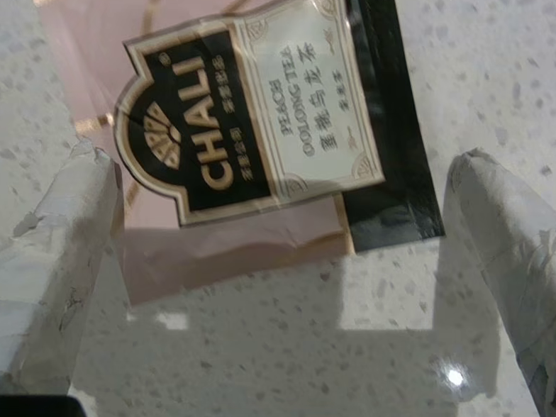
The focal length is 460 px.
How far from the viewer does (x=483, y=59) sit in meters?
0.11

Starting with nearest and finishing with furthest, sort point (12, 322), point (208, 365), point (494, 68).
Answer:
point (12, 322), point (494, 68), point (208, 365)

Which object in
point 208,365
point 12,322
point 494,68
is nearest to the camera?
point 12,322

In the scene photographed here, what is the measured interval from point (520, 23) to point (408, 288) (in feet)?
0.23

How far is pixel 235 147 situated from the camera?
117 mm

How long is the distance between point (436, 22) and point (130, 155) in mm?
83

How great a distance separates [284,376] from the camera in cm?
13.2

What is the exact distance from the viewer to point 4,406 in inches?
2.28

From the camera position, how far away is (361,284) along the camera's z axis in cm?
12.5

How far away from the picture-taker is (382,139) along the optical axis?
0.12 metres

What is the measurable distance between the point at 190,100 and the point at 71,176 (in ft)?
0.11

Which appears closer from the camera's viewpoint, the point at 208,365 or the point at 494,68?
the point at 494,68

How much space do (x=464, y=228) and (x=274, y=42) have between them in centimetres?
6.7

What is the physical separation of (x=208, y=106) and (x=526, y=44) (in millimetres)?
78

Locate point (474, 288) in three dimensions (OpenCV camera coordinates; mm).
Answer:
(51, 21, 124)

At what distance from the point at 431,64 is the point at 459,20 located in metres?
0.01

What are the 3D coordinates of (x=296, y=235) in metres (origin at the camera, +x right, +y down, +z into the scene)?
(0.005, 0.007, 0.121)

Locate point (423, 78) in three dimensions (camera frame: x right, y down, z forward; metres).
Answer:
(0.035, -0.032, 0.112)

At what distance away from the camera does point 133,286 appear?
0.13 meters

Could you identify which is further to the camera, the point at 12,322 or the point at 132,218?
the point at 132,218

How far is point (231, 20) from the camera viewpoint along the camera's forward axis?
110 mm

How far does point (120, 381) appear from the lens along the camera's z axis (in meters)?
0.14
